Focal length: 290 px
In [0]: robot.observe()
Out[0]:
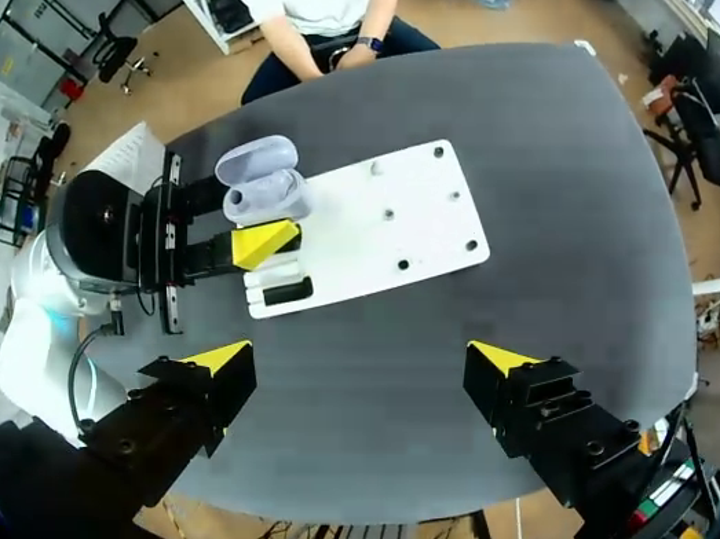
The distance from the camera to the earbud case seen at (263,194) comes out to 14.7 cm.
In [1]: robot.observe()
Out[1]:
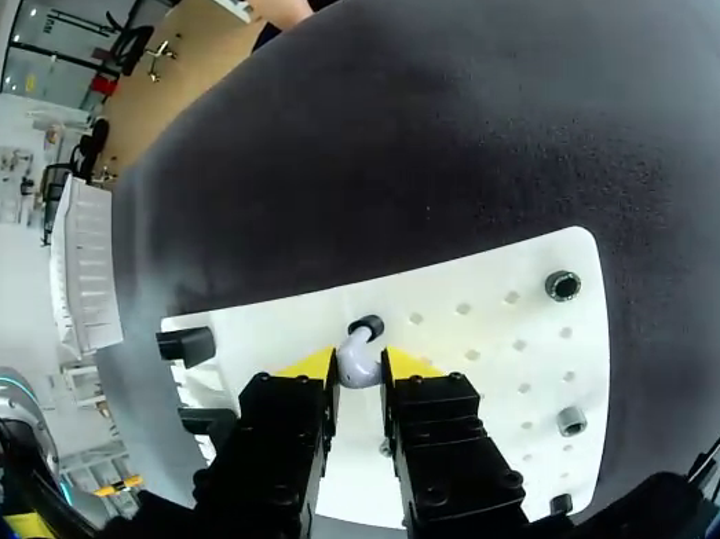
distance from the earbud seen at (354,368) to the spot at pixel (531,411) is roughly 8.1 cm
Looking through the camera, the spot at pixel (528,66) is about 9.4 cm away.
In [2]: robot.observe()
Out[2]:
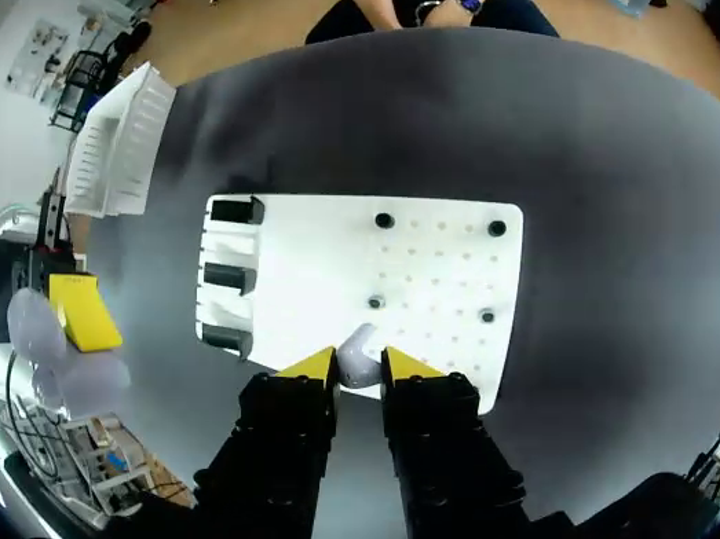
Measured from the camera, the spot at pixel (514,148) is 18.6 cm away.
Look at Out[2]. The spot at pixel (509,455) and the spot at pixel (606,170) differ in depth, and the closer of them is the spot at pixel (606,170).
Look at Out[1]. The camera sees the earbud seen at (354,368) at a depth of 8.5 cm.
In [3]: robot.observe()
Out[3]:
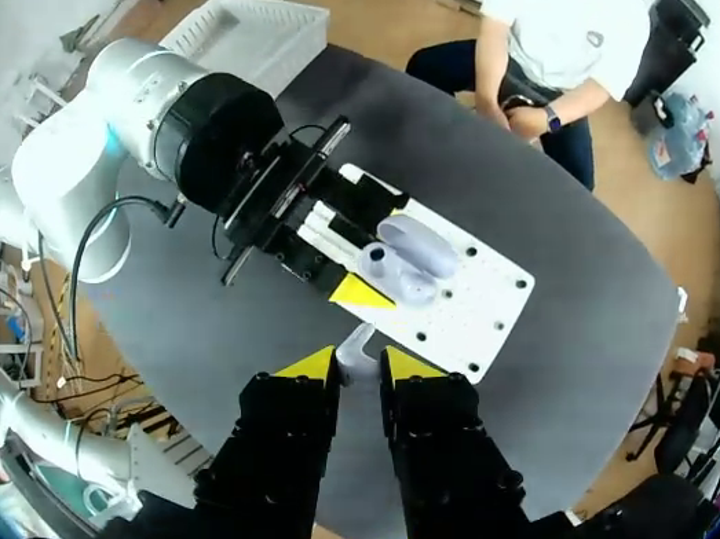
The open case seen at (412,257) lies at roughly 15.4 cm from the camera.
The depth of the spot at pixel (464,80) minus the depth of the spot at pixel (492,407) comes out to 32.1 cm.
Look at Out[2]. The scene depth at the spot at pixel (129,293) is 35.8 cm.
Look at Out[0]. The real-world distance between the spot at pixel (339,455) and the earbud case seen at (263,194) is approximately 32.8 cm.
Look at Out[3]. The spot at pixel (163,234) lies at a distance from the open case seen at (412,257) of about 42.2 cm.
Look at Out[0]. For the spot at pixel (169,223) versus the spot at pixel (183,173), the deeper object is the spot at pixel (183,173).
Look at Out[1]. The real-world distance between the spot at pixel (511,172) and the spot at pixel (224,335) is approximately 18.1 cm.
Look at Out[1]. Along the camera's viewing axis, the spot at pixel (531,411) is 9.8 cm out.
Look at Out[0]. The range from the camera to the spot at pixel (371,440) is 31.3 cm.
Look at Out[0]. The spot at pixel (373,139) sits 35.5 cm from the camera.
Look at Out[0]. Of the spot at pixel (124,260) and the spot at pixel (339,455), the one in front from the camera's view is the spot at pixel (124,260).
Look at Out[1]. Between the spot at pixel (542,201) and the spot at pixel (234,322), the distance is 17.4 cm.
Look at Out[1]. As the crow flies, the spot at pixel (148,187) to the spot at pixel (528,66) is 33.0 cm.
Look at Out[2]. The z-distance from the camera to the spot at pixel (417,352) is 20.6 cm.
